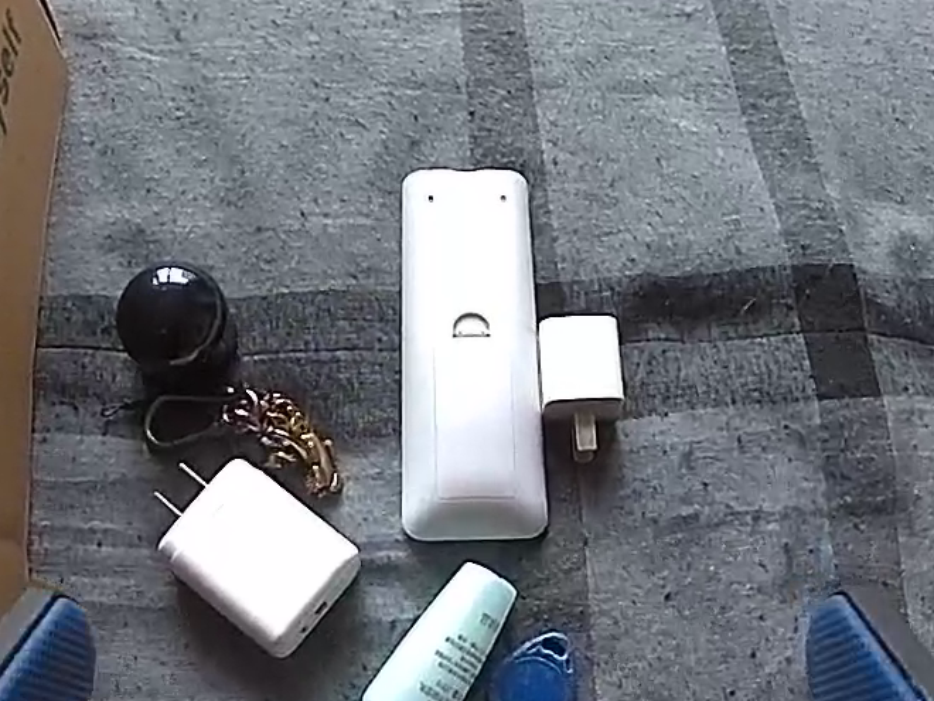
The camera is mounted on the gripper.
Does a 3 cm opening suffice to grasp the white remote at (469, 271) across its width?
no
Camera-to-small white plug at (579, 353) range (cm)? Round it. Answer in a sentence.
The small white plug at (579, 353) has a depth from the camera of 28 cm.
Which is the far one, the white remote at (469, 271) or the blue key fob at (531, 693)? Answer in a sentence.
Seen from the camera, of the white remote at (469, 271) and the blue key fob at (531, 693) the further one is the white remote.
